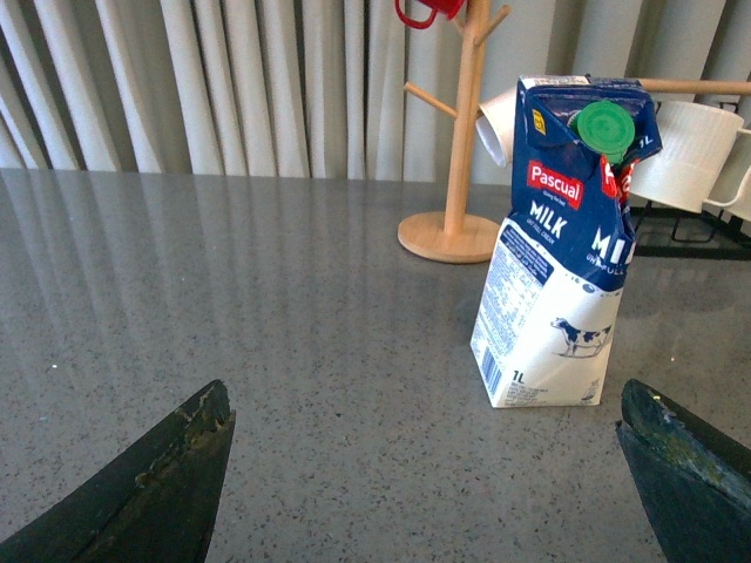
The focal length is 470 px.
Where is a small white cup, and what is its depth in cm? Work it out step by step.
Position in the image: (676, 178)
Edges: (681, 209), (707, 105)
Apparent span = √((707 - 681)² + (209 - 105)²) = 107 px
Physical span ≈ 9.9 cm
Distance from the camera = focal length × physical span / apparent span = 470 × 9.9 / 107 = 43.5 cm
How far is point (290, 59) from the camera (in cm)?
65.6
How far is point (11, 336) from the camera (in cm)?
36.0
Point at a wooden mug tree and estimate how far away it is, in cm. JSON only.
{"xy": [454, 237], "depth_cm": 52.3}
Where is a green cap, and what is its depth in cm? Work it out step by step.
Position in the image: (603, 123)
Edges: (583, 110), (629, 144)
Apparent span = √((629 - 583)² + (144 - 110)²) = 57 px
Physical span ≈ 2.8 cm
Distance from the camera = focal length × physical span / apparent span = 470 × 2.8 / 57 = 23.1 cm
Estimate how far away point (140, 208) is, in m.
0.616
